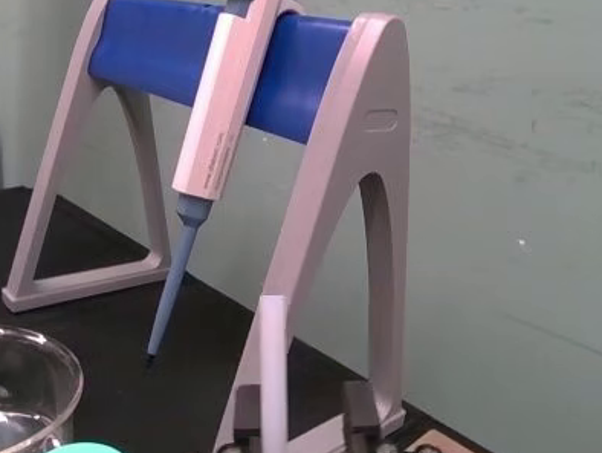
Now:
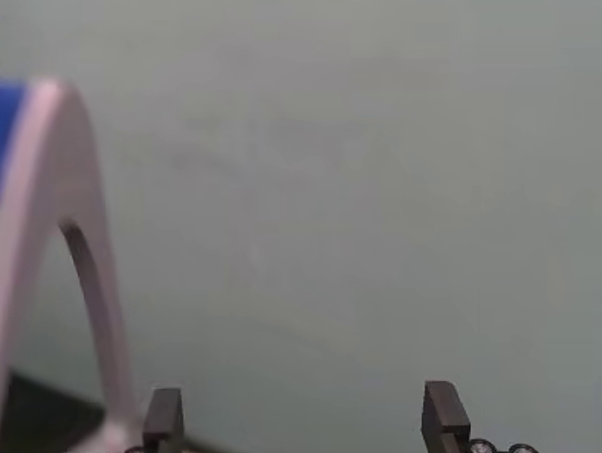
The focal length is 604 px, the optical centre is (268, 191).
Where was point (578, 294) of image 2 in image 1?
out of view
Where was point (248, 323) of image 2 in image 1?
[505, 315]
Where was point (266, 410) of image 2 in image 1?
[514, 414]
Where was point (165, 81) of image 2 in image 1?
[441, 43]
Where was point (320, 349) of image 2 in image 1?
[592, 359]
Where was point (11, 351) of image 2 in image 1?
[306, 296]
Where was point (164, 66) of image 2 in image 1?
[442, 26]
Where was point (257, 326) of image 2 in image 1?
[516, 320]
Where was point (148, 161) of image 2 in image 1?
[412, 128]
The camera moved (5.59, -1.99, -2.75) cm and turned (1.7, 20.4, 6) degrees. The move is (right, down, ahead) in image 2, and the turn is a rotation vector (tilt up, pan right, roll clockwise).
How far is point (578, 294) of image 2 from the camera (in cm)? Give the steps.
Match in image 1: out of view, so can't triangulate
Estimated depth ≈ 59.9 cm
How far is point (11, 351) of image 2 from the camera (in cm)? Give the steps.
Match in image 1: (306, 296)
Lens distortion: small
Corrected for the turn = (306, 296) rotated by (-1.7, -20.4, -6) degrees = (98, 326)
Parallax in x = 98 − 11 = 87 px
Pixels from centre = 98 − 268 = -170 px
Depth = (focal length × move right − pixels from centre × move ahead) ÷ parallax = (604 × 5.59 − (-170) × (-2.75)) ÷ 87 = (3376.36 − 467.5) ÷ 87 = 2908.86 ÷ 87 = 33.4 cm
